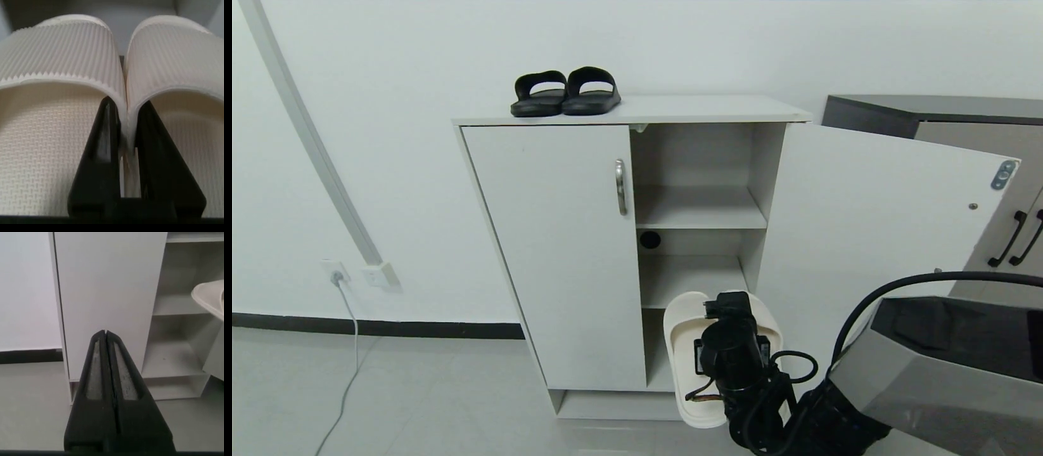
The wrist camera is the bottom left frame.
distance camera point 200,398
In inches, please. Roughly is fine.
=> about 28in
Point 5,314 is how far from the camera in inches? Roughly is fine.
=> about 24in
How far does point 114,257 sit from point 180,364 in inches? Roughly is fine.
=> about 16in
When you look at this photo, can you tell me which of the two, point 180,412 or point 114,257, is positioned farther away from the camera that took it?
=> point 180,412
